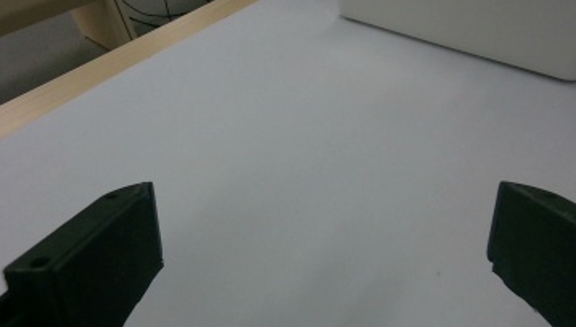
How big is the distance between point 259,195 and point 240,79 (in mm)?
152

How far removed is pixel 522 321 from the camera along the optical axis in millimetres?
177

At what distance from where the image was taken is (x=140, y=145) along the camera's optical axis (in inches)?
11.50

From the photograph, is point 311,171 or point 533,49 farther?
point 533,49

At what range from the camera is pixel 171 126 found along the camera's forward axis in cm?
30.8

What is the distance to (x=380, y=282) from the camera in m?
0.197

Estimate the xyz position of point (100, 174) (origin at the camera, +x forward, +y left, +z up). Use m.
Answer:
(0.271, 0.144, -0.009)

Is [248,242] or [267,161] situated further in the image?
[267,161]

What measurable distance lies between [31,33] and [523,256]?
2630mm

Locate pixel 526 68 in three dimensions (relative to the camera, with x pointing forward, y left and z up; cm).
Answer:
(31.3, -21.9, 8.7)

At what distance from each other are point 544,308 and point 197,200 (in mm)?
210

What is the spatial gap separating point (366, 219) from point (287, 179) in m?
0.064

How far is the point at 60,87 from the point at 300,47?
0.901 feet

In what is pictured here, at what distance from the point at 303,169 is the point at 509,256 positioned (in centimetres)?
18.1

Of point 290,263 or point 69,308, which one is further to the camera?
point 290,263

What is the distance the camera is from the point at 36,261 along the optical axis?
6.1cm

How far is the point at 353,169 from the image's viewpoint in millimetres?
258

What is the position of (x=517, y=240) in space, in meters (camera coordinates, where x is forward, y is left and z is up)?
(0.085, -0.057, -0.019)

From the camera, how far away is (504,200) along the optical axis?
8.9 cm

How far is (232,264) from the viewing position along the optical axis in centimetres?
21.2

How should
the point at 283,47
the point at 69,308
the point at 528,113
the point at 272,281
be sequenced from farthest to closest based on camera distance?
the point at 283,47 → the point at 528,113 → the point at 272,281 → the point at 69,308

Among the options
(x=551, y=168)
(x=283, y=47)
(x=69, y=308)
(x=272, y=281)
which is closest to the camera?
(x=69, y=308)

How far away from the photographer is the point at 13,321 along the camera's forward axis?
0.056 meters
